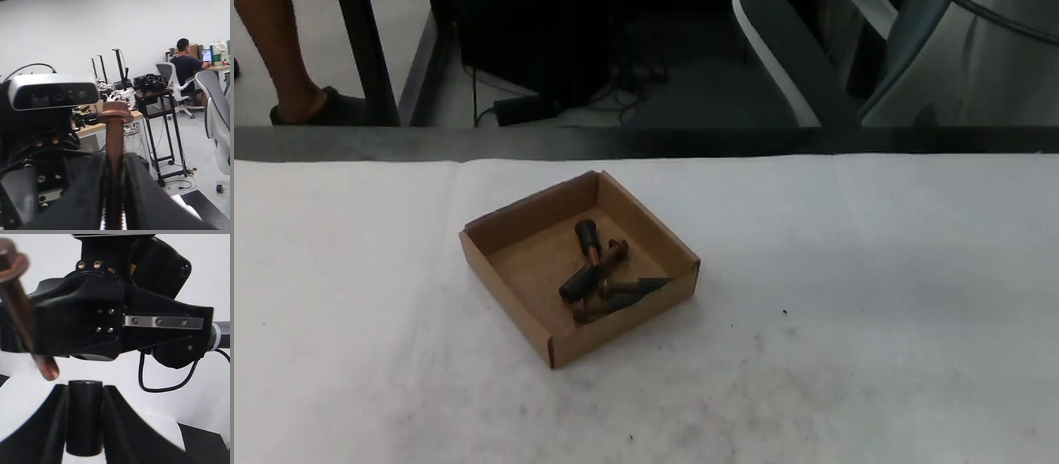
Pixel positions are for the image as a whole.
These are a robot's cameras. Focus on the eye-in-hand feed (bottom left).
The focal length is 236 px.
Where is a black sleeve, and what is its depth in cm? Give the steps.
Pixel: (85, 421)
Edges: (67, 418), (101, 419)
Size in the image = √((101 − 67)² + (419 − 418)²) = 34 px
Real size ≈ 1.5 cm
Distance from the camera = focal length × real size / size in the image = 236 × 1.5 / 34 = 10.4 cm
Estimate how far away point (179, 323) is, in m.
0.14
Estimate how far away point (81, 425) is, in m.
0.10
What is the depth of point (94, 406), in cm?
10.5
